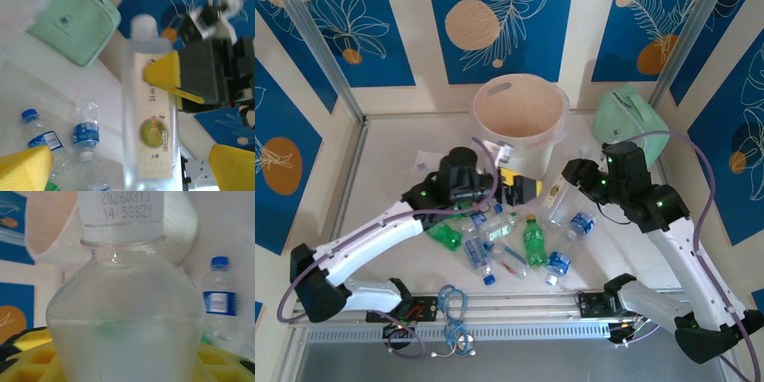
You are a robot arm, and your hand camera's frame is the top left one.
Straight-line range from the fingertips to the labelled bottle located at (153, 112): 6.7 centimetres.
